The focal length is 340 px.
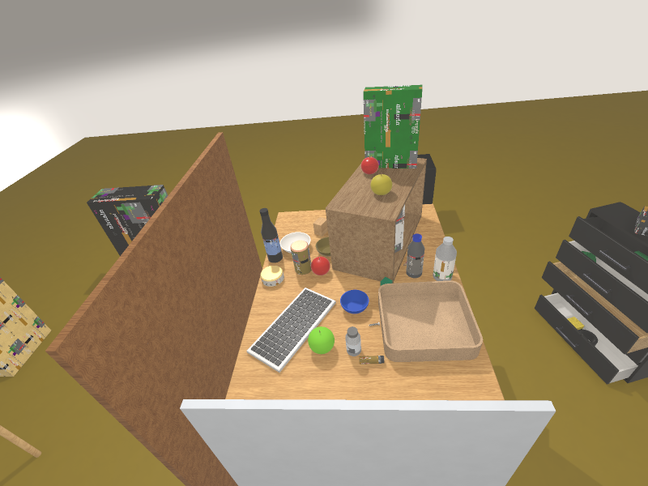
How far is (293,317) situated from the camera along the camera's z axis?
111.1cm

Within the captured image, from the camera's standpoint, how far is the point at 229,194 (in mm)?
1469

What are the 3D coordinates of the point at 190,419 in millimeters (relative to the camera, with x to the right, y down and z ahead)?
(-296, 393, 757)

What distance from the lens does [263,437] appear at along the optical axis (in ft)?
2.61

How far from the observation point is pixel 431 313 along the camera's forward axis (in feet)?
3.55

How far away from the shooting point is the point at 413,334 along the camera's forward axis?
1.03 m

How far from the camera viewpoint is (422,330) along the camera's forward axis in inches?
40.90

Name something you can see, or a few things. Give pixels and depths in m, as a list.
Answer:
- bowl (354, 301): 1.153 m
- bin (428, 322): 1.058 m
- bottle (445, 260): 1.123 m
- box (392, 125): 1.201 m

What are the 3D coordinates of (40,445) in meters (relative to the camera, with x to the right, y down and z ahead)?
(-1.478, 1.052, 1.773)

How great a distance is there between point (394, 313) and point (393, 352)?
17.8 centimetres

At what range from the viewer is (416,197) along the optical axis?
1442 millimetres

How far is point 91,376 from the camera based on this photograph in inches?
27.06

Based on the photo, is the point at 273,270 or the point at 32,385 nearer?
the point at 273,270

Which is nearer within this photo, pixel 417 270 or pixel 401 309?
pixel 401 309

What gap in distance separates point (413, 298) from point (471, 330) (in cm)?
20.3

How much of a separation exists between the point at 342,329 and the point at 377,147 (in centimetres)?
66.9

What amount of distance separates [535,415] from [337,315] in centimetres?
59.5

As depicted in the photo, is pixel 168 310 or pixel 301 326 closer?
pixel 168 310
